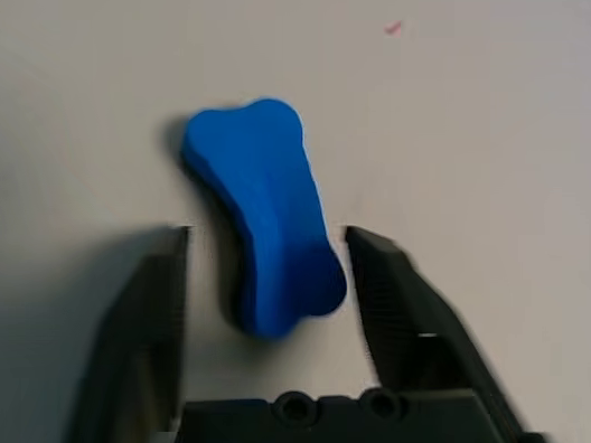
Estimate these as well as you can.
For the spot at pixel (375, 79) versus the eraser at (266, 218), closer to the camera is the eraser at (266, 218).
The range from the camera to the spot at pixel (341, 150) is 17.5 cm.
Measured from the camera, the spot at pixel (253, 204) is 14.5 cm away.
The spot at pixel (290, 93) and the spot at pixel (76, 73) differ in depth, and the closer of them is the spot at pixel (76, 73).
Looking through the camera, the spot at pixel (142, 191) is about 14.5 cm away.
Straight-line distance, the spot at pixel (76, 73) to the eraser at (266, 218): 8.3 cm.
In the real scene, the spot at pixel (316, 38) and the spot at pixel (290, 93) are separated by 2.9 cm, point to point.
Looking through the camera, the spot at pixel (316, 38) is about 18.2 cm away.
